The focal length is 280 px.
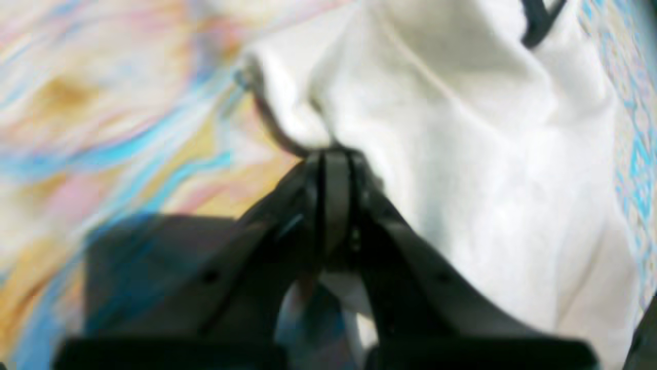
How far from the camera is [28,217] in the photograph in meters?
0.073

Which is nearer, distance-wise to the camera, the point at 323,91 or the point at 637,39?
the point at 323,91

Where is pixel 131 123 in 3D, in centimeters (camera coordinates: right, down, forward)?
(-6.3, -2.0, 8.6)

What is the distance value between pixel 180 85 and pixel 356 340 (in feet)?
0.391

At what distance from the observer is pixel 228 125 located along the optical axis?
0.101 metres

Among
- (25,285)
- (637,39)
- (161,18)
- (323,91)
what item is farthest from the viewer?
(637,39)

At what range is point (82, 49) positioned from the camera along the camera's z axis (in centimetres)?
8.1

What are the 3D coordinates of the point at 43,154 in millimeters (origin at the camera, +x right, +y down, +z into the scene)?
(-80, -9, 75)

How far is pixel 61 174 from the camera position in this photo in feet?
0.252

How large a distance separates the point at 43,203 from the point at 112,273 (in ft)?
0.085

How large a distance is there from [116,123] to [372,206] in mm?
83

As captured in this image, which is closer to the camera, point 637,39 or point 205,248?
point 205,248

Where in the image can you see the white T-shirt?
(462, 128)

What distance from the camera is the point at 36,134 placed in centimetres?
7.5

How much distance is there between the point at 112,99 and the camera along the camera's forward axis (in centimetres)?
8.4

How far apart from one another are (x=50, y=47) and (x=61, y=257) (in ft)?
0.196

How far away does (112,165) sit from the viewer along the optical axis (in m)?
0.083

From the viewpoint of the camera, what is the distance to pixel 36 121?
0.075 metres
